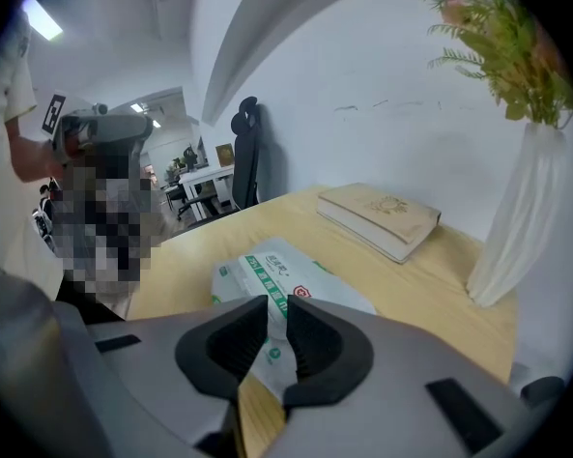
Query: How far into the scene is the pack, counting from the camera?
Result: Approx. 138 millimeters.
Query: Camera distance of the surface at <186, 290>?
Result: Approx. 195 millimeters.
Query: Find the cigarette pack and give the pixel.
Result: Cigarette pack not visible.
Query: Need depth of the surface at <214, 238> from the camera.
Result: Approx. 316 millimeters.
